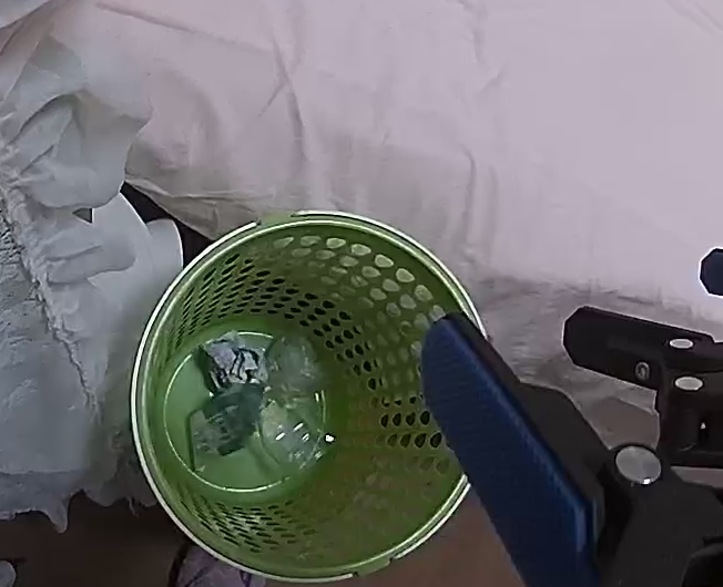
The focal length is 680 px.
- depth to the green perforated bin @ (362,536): 50.6 cm
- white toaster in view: no
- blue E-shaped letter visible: no
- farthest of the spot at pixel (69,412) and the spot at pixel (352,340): the spot at pixel (352,340)
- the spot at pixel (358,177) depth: 55.8 cm
